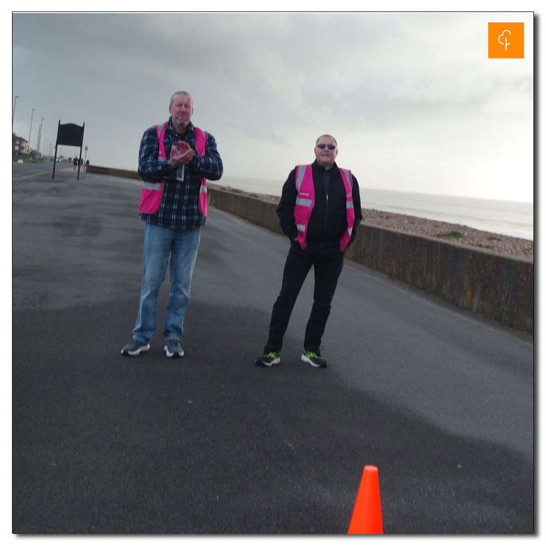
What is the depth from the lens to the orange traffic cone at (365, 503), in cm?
261.5
